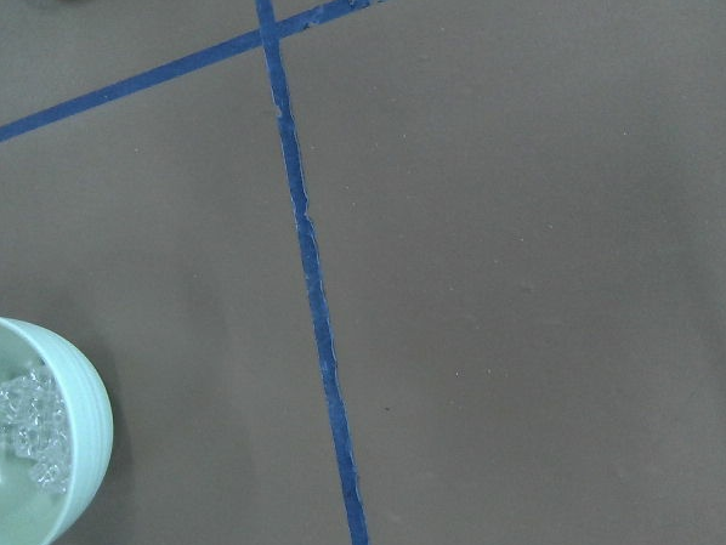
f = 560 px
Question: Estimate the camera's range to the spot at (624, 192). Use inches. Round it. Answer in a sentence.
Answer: The distance between the lens and the spot at (624, 192) is 10 in.

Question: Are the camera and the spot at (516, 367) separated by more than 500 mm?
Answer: no

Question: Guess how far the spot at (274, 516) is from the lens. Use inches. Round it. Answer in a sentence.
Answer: Relative to the camera, the spot at (274, 516) sits at a depth of 12 in.

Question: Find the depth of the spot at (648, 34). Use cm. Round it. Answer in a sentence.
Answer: The z-distance from the camera to the spot at (648, 34) is 25 cm.

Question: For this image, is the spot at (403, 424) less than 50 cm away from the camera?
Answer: yes

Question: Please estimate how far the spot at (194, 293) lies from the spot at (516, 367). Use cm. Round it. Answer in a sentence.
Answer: The Euclidean distance from the spot at (194, 293) to the spot at (516, 367) measures 18 cm.

